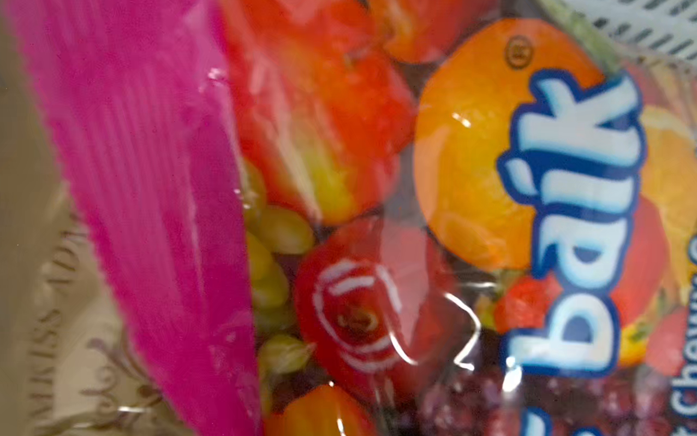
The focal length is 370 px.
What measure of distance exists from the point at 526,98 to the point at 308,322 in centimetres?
6.0

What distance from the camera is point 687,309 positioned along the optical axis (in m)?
0.086

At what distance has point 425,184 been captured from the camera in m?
0.073

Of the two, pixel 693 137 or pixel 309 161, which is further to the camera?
pixel 693 137

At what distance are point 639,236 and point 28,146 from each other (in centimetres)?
13.7

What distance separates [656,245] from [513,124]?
43mm

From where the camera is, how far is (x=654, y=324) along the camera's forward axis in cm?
8.4

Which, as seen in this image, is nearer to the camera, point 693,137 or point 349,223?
point 349,223

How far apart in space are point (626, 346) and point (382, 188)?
0.213 feet

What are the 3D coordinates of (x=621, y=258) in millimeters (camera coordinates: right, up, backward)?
(58, -8, -80)

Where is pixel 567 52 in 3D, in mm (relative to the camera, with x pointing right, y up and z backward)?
(47, 33, -84)

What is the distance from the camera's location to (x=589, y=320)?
0.258 feet

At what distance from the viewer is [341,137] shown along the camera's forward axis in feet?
0.235

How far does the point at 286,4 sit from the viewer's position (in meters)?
0.071

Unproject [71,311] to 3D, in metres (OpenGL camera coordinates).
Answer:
(-0.060, -0.019, -0.076)

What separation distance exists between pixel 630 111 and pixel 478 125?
37 millimetres

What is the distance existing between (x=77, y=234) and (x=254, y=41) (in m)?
0.054

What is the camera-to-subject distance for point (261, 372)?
0.070 meters

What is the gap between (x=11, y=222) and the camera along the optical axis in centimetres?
8.3

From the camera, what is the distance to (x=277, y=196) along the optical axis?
0.231 feet
